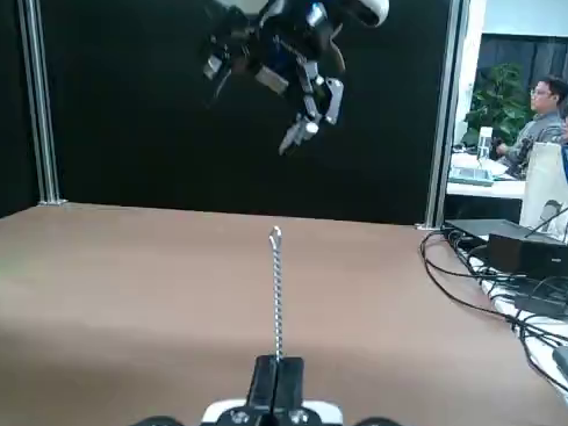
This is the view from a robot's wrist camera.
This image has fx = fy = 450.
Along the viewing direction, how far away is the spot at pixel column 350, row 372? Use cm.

~59.7 centimetres.

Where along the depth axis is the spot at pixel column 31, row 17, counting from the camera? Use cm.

~123.3 centimetres.

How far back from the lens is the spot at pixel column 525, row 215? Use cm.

~133.2 centimetres.

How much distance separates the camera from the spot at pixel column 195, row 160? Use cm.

~130.9 centimetres.

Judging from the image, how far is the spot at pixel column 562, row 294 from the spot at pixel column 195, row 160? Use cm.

~97.1 centimetres.

